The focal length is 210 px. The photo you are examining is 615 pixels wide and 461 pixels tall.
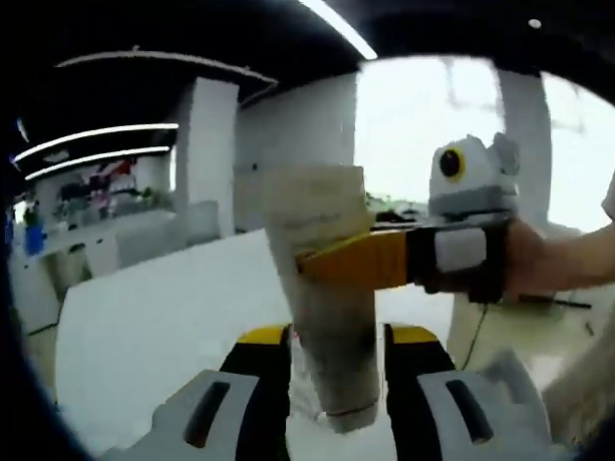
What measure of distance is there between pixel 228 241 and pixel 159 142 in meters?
5.241

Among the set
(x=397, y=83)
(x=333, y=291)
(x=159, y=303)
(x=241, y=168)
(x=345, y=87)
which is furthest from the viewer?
(x=241, y=168)

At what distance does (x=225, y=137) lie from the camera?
2.506 meters

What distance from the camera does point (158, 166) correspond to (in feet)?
14.520

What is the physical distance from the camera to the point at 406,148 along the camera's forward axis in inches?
78.86

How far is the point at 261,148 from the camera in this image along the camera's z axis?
307.9cm

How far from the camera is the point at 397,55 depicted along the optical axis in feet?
5.575

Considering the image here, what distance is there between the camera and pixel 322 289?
0.314 feet

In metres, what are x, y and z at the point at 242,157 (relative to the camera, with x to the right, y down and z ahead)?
(-1.116, -1.213, 3.329)

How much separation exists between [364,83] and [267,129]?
1.579m

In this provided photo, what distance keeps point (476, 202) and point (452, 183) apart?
26 mm

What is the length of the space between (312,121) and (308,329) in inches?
112.12

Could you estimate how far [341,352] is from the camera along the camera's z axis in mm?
98

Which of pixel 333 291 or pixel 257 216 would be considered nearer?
pixel 333 291

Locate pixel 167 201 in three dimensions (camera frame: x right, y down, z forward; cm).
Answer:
(-268.8, -54.1, 338.5)

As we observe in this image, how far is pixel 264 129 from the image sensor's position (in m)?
2.977

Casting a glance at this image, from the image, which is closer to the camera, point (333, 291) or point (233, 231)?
point (333, 291)
